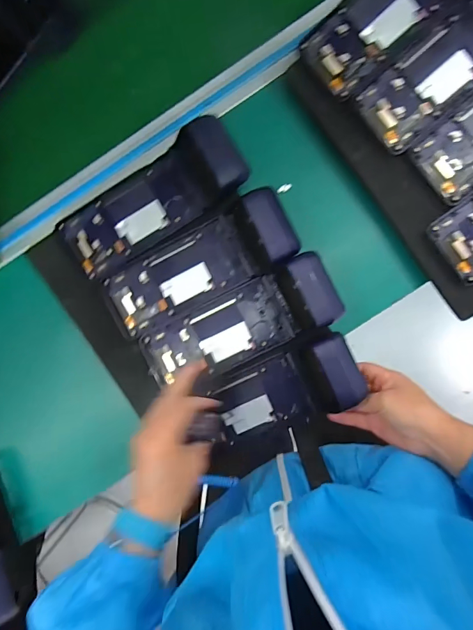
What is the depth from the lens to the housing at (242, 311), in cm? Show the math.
Edges: (151, 371), (331, 281)
Actual span across the view ≈ 22.1 cm
Apparent span = sqrt((331 - 151)^2 + (371 - 281)^2) = 201 px
Focal length ≈ 390 px
Depth = focal length * actual span / apparent span = 390 * 22.1 / 201 = 42.9 cm
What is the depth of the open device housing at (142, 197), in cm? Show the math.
Edges: (79, 262), (233, 140)
Actual span across the view ≈ 21.6 cm
Apparent span = sqrt((233 - 79)^2 + (262 - 140)^2) = 196 px
Depth = focal length * actual span / apparent span = 390 * 21.6 / 196 = 43.0 cm
